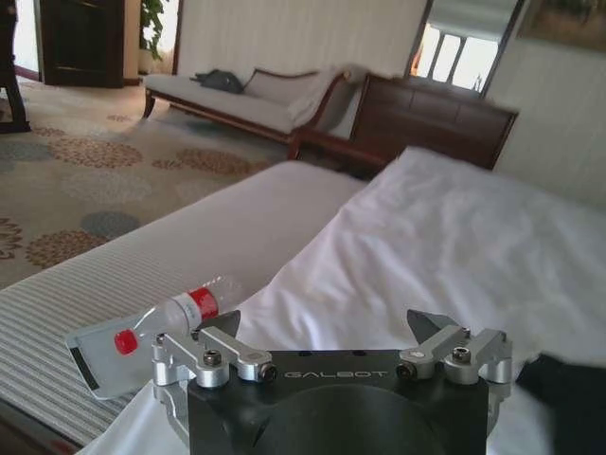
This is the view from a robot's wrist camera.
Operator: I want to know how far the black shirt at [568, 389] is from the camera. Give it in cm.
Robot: Around 38.9 cm.
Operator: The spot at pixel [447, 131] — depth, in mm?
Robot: Around 2851 mm.
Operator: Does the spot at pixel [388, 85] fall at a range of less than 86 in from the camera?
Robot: No.
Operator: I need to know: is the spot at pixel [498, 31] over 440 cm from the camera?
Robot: No.
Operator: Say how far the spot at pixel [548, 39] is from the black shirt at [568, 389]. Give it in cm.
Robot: Around 331.7 cm.
